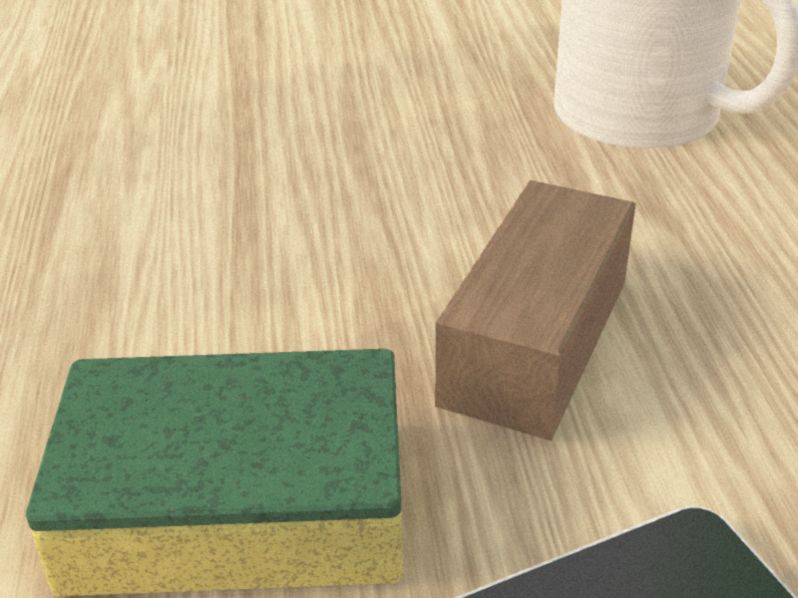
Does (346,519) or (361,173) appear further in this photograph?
(361,173)

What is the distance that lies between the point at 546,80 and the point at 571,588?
0.32 metres

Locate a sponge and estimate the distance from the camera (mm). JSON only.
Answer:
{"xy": [221, 473], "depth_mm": 293}

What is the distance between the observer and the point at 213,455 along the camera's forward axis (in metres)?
0.30

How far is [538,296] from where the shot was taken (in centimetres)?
34.6

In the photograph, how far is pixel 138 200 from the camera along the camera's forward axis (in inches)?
18.33

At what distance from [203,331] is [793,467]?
0.676 ft

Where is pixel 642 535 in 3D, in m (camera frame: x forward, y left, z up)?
(0.308, -0.069, -0.067)

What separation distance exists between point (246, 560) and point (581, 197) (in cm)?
18.0

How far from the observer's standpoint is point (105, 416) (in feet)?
1.02

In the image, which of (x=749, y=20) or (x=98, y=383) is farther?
(x=749, y=20)

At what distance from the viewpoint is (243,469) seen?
294mm

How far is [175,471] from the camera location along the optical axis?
0.965 ft

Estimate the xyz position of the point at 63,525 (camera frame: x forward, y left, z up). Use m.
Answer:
(0.284, 0.088, -0.059)

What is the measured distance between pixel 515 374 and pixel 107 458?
12.4 centimetres

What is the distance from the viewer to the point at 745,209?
45.3cm

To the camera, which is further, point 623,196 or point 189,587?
point 623,196

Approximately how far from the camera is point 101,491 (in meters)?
0.29
